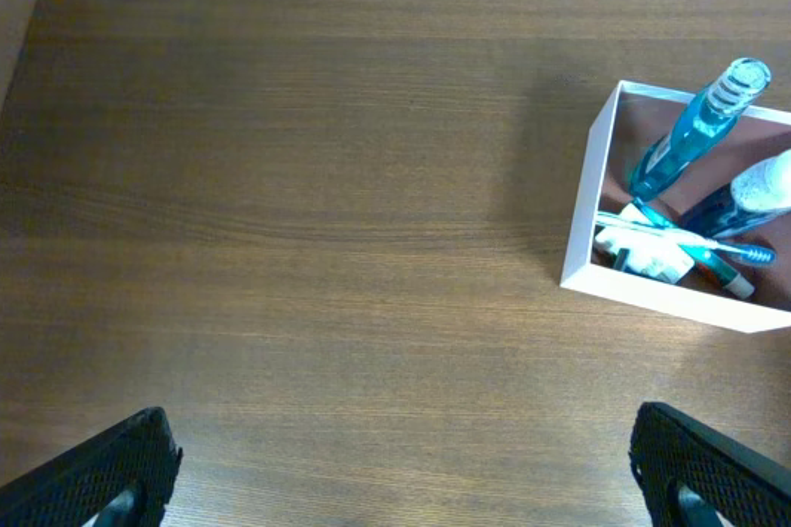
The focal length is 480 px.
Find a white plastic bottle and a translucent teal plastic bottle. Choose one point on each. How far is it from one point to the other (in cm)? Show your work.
White plastic bottle: at (785, 180), depth ≈ 39.0 cm
Translucent teal plastic bottle: at (713, 112), depth ≈ 39.1 cm
Difference across the image ≈ 8.2 cm
Depth difference = 39.1 - 39.0 = 0.1 cm
Total distance = √(difference across the image² + depth difference²) = √(8.2² + 0.1²) = 8.2 cm
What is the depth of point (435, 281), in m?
0.514
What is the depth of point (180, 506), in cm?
46.8
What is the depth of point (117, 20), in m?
0.631
